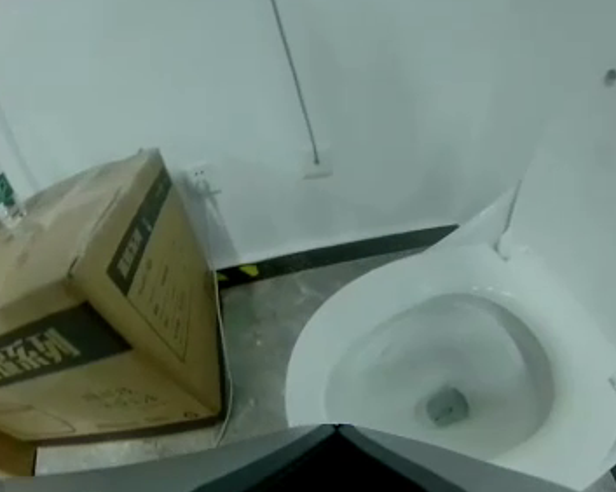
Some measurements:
Pixel 245,163 and pixel 147,180: distance (centimeters)? Answer: 30.0cm
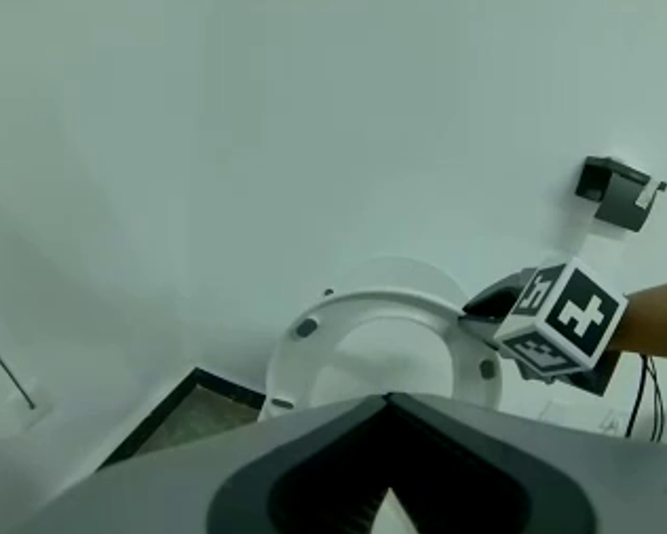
Pixel 547,205 and pixel 494,77: distance (centimeters)? Answer: 32.2cm
